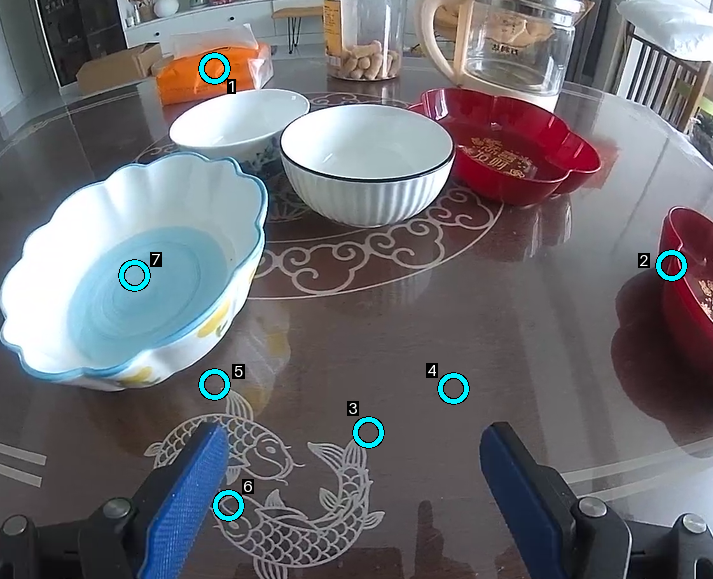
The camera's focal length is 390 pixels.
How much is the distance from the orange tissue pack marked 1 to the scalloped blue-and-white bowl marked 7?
Just about 0.34 m.
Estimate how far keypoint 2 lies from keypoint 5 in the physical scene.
That's roughly 0.29 m.
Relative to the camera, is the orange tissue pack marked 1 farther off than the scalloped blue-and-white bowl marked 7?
yes
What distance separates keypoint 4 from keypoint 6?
That's roughly 0.12 m.
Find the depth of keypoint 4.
That's 0.19 m.
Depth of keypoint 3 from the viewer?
Close to 0.17 m.
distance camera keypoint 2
That's 0.20 m.
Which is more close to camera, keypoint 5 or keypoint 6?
Keypoint 6 is closest.
